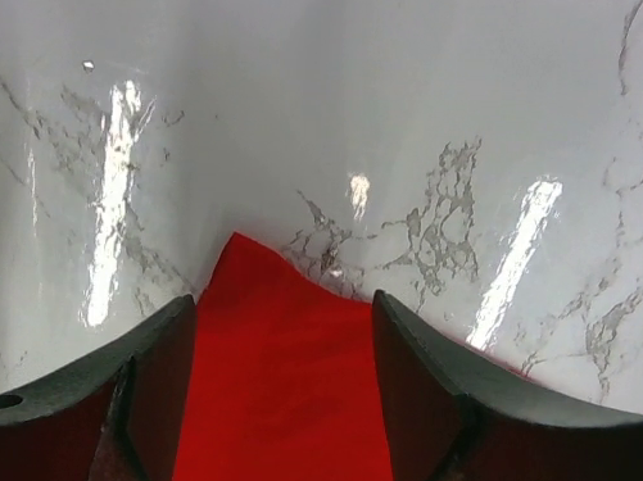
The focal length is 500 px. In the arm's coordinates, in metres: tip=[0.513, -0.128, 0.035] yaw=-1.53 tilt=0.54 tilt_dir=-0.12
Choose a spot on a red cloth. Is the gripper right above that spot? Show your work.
Red cloth: at (284, 468)
Going straight down, the gripper lands at: (277, 286)
Error right in the image ≈ 0.003 m
Error up in the image ≈ -0.081 m
Image right, in the arm's axes = (cos(yaw), sin(yaw)) = (cos(-1.53), sin(-1.53)) = (0.041, -0.999)
Image up, in the arm's axes = (-sin(yaw), cos(yaw)) = (0.999, 0.041)
Move = error right * image right + error up * image up = 0.003 * (0.041, -0.999) + (-0.081) * (0.999, 0.041) = (-0.081, -0.006) m
Target = tip + move = (0.513, -0.128) + (-0.081, -0.006) = (0.432, -0.134) m
Length of the move = sqrt((-0.081)^2 + (-0.006)^2) = 0.081 m
Lined up (within 0.02 m)? 0.081 >= 0.02, so no
